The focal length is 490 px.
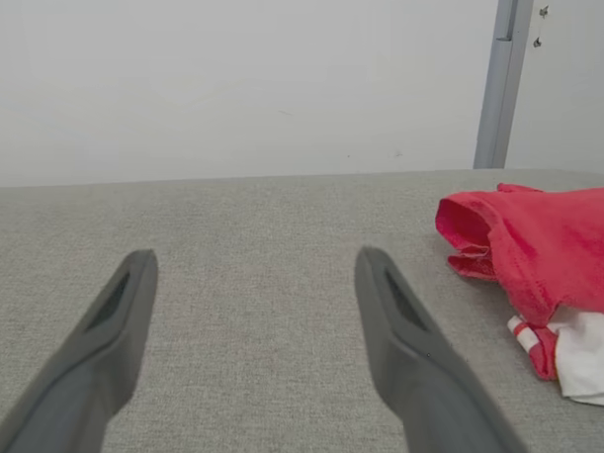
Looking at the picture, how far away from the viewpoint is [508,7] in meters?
0.632

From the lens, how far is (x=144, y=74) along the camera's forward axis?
23.44 inches

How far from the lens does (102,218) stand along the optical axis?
1.311ft

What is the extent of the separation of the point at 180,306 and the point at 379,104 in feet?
1.414

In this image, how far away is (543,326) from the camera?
0.280 metres

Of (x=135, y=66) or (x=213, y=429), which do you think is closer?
(x=213, y=429)

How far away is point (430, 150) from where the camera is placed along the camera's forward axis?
674 millimetres

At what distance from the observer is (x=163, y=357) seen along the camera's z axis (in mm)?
267

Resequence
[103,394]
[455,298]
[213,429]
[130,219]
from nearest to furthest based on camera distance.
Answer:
[103,394]
[213,429]
[455,298]
[130,219]

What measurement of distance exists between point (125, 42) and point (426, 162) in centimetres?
42.4

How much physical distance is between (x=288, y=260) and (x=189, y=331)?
8.9cm

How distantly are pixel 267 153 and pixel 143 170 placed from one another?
174mm

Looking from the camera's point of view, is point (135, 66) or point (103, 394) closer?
point (103, 394)

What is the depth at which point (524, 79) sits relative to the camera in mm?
694

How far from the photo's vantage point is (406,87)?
0.629 meters

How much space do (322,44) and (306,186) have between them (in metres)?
0.232

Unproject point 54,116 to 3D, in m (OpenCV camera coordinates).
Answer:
(-0.328, -0.145, 0.613)

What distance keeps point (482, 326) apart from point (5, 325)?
0.280 m

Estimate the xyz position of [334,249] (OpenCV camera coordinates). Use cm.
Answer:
(2.3, 1.6, 35.8)

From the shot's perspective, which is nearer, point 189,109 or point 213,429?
point 213,429

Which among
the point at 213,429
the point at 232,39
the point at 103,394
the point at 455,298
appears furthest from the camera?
the point at 232,39

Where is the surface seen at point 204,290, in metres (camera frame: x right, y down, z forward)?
(-0.062, 0.041, 0.314)

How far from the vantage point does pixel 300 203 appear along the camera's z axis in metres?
0.424
